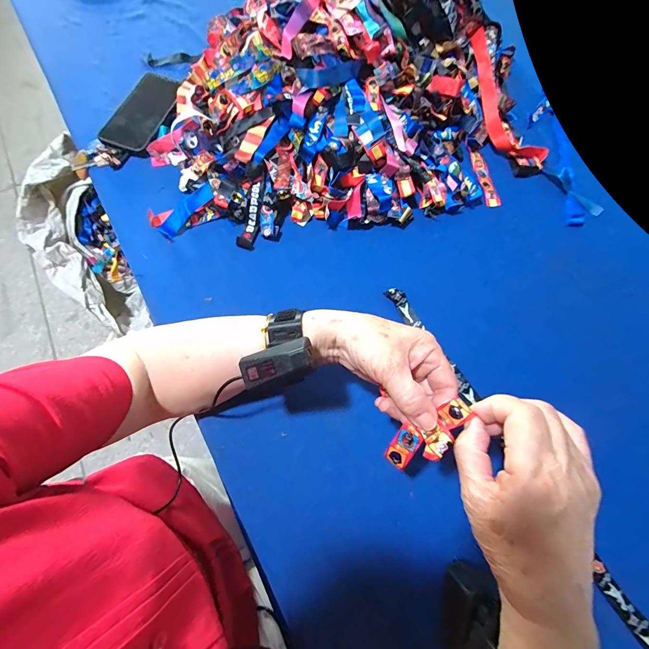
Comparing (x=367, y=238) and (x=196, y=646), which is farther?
(x=367, y=238)

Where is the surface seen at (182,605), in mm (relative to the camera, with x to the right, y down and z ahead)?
(-103, 204, 235)

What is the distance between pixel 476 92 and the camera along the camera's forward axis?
53.6cm

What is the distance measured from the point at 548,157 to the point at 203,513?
2.403 feet

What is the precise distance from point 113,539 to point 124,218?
1.366 ft

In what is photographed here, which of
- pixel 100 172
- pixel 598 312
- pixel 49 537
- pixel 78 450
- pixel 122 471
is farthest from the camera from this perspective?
pixel 100 172

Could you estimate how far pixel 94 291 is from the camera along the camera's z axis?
901mm

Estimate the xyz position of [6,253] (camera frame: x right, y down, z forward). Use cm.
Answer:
(-126.9, -28.5, 129.7)

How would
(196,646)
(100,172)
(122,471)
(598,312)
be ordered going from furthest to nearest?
1. (100,172)
2. (598,312)
3. (122,471)
4. (196,646)

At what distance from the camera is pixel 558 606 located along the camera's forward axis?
0.659ft

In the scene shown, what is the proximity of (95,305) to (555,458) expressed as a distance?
103.7 centimetres

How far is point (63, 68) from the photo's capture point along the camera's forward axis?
1.839 ft

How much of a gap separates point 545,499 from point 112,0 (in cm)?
107.5

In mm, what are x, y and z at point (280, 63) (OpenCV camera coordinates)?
(-63, -368, 457)

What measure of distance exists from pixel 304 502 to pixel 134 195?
482 mm

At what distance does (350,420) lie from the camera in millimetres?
373

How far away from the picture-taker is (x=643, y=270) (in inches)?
18.24

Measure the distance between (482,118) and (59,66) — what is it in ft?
2.371

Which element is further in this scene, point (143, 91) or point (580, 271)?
point (143, 91)

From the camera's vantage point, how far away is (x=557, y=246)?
18.83 inches

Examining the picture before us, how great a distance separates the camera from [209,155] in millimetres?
462

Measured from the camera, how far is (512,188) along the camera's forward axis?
1.648ft
